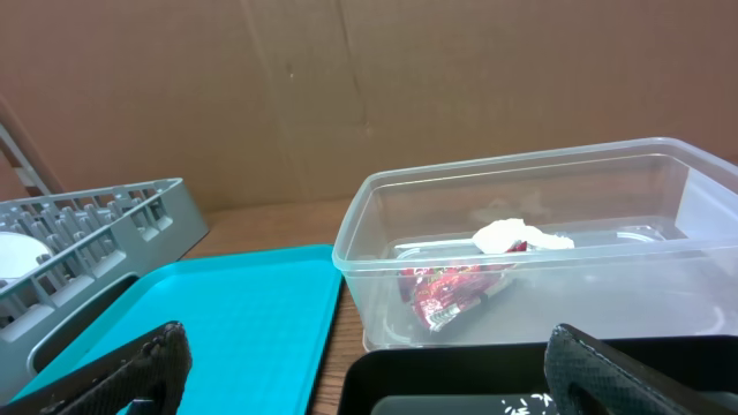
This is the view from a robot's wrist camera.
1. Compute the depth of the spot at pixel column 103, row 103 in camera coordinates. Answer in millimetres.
Estimated at 695 millimetres.
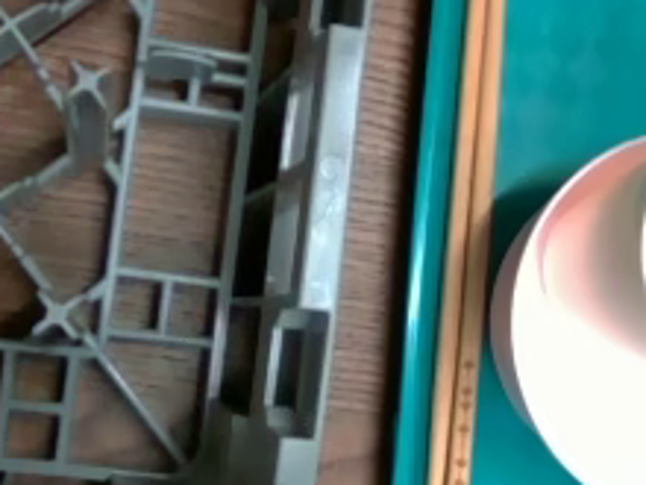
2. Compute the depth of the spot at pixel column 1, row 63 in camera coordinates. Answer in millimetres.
Estimated at 290 millimetres.
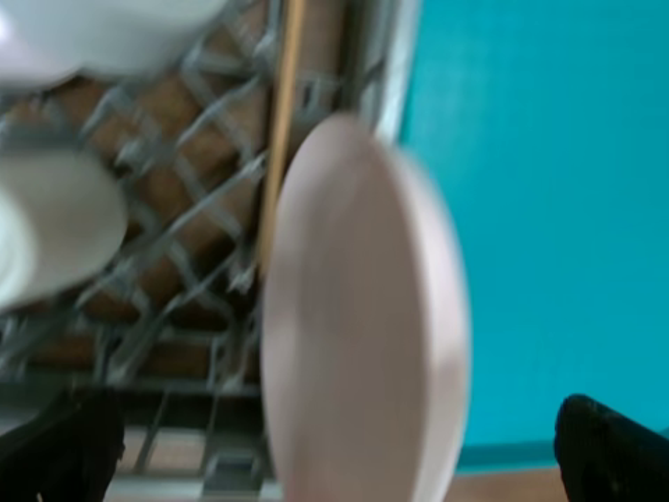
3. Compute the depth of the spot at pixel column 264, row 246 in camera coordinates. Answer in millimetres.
Estimated at 274 millimetres.
